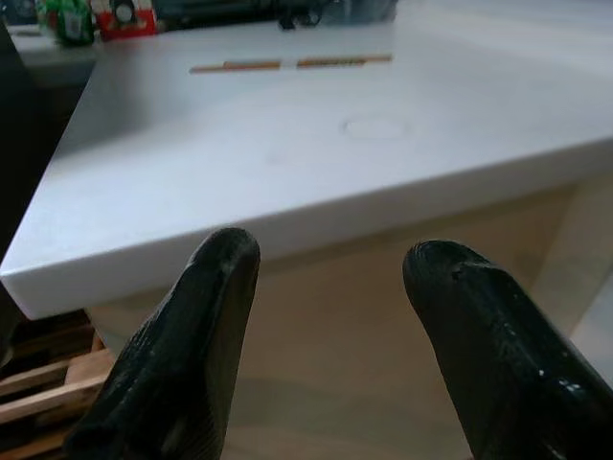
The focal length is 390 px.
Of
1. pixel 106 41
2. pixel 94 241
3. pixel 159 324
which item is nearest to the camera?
pixel 159 324

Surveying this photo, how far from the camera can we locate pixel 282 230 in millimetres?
233

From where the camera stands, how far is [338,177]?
252mm

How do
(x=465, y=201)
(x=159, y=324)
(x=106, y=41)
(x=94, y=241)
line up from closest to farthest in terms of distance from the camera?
(x=159, y=324)
(x=94, y=241)
(x=465, y=201)
(x=106, y=41)

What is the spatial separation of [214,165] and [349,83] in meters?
0.20

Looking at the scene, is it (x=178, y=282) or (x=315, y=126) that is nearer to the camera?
(x=178, y=282)

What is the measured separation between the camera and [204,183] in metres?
0.26

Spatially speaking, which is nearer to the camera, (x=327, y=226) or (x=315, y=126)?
(x=327, y=226)

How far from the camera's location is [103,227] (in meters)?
0.22

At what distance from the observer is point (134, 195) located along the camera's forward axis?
0.25 metres

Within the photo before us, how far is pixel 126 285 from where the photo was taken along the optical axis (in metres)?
0.22

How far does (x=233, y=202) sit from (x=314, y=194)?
5.0cm

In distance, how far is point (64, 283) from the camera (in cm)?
20.8

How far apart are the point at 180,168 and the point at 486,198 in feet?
0.72

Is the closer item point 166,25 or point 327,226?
point 327,226

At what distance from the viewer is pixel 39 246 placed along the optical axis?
21.4 centimetres

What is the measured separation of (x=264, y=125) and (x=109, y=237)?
16.5 centimetres

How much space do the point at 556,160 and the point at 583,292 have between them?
9.50 inches

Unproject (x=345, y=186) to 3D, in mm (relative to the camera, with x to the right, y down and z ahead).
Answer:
(24, -24, 243)

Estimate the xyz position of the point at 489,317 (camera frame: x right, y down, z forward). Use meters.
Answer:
(0.031, 0.015, 0.065)

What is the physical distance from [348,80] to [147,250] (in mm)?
298

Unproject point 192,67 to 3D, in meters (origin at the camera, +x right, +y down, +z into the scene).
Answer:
(-0.151, -0.208, 0.515)

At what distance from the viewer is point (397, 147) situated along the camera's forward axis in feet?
0.93
